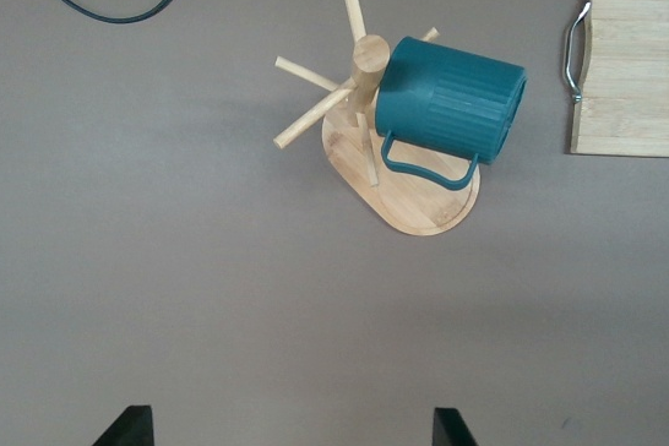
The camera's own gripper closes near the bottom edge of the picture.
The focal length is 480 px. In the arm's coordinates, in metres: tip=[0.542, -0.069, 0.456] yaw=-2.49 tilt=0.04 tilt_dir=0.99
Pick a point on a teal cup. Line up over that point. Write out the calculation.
Teal cup: pixel (447, 101)
Spot straight below the gripper: (328, 267)
Gap right in the picture ≈ 0.098 m
Gap up in the picture ≈ 0.155 m
Picture right, in the arm's axes = (cos(yaw), sin(yaw)) = (cos(-2.49), sin(-2.49)) = (-0.795, -0.606)
Picture up, in the arm's axes = (-sin(yaw), cos(yaw)) = (0.606, -0.795)
Move = gap right × picture right + gap up × picture up = 0.098 × (-0.795, -0.606) + 0.155 × (0.606, -0.795) = (0.016, -0.183) m
Target = tip + move = (0.542, -0.069) + (0.016, -0.183) = (0.558, -0.252) m
Length of the move = √(0.016² + (-0.183)²) = 0.184 m
Lined up already (within 0.02 m)? 0.184 ≥ 0.02, so no
